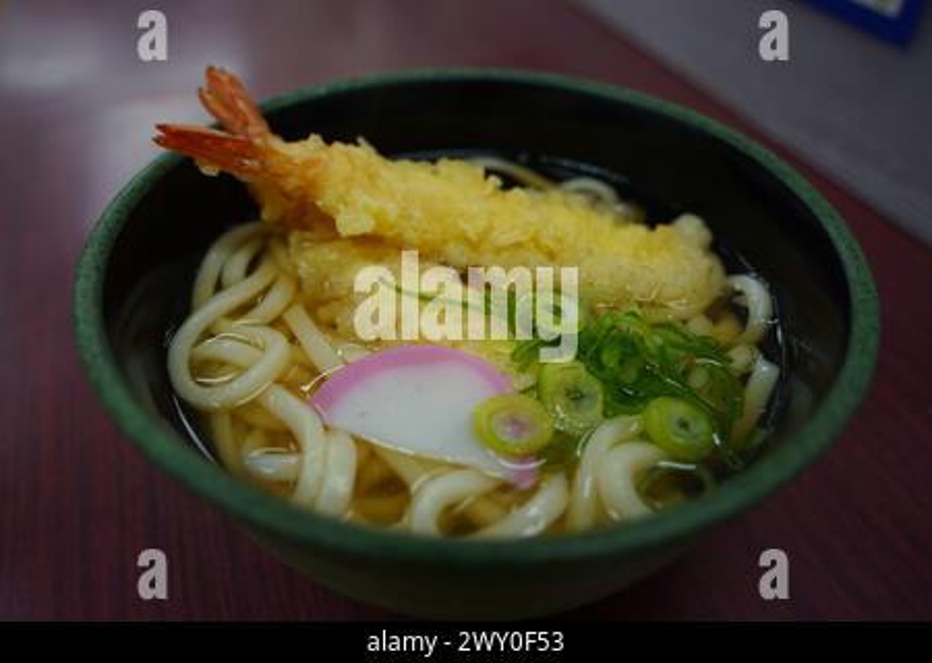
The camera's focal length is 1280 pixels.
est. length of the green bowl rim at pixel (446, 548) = 0.166 meters
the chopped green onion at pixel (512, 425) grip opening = 0.016 meters
